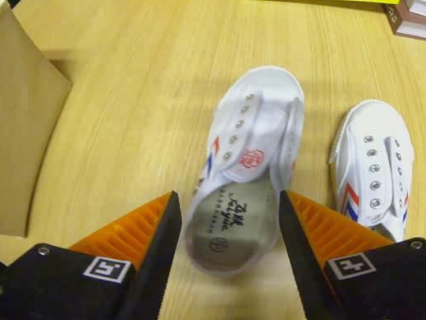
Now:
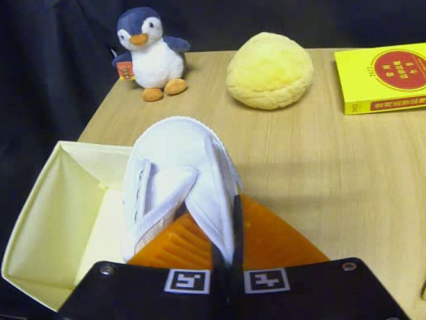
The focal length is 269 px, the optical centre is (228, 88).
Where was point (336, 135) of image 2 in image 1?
[224, 18]
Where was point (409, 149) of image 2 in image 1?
[312, 42]
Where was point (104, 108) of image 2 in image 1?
[20, 5]
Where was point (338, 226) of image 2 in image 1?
[194, 120]
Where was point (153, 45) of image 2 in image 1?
out of view
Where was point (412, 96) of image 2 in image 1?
out of view
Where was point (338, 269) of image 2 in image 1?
on the gripper
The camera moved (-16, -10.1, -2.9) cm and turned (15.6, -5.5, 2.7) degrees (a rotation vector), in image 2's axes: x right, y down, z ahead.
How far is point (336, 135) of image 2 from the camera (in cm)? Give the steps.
Same point in image 1: (224, 18)
Lens distortion: too large to triangulate
Depth by eye ~ 43.4 cm
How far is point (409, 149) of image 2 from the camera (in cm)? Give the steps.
Same point in image 1: (312, 42)
Lens distortion: too large to triangulate
Depth by eye ~ 37.5 cm
